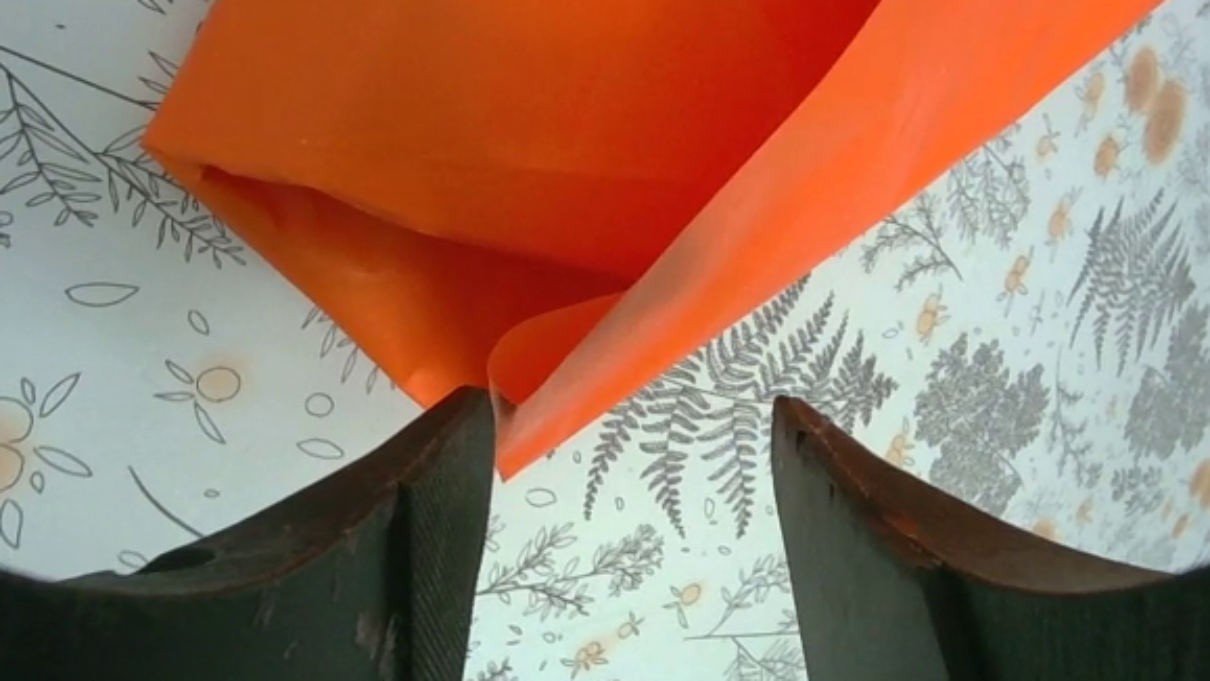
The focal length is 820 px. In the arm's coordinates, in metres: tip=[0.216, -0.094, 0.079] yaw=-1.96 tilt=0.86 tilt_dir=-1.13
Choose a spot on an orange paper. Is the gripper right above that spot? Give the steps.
Orange paper: at (596, 61)
Where the gripper would land: (570, 377)
Gap right in the picture ≈ 0.031 m
Gap up in the picture ≈ 0.061 m
Picture right, in the arm's axes = (cos(yaw), sin(yaw)) = (cos(-1.96), sin(-1.96)) = (-0.379, -0.925)
Picture up, in the arm's axes = (-sin(yaw), cos(yaw)) = (0.925, -0.379)
Move = gap right × picture right + gap up × picture up = 0.031 × (-0.379, -0.925) + 0.061 × (0.925, -0.379) = (0.045, -0.052) m
New position = tip + move = (0.216, -0.094) + (0.045, -0.052) = (0.261, -0.146) m
Length of the move = √(0.045² + (-0.052)²) = 0.069 m
Lined up (within 0.02 m)? 0.069 ≥ 0.02, so no
